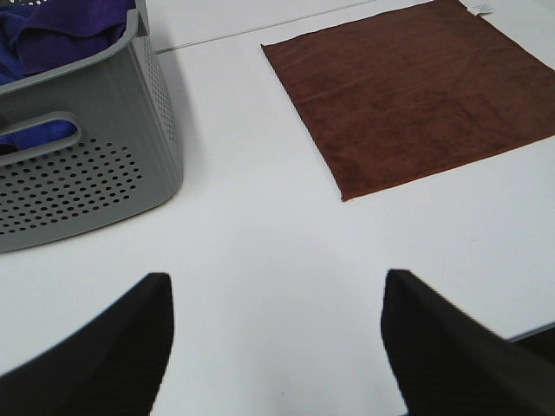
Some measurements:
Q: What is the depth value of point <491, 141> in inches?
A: 19in
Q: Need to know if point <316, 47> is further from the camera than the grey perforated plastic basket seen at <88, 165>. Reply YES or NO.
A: YES
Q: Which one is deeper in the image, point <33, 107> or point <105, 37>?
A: Point <105, 37>
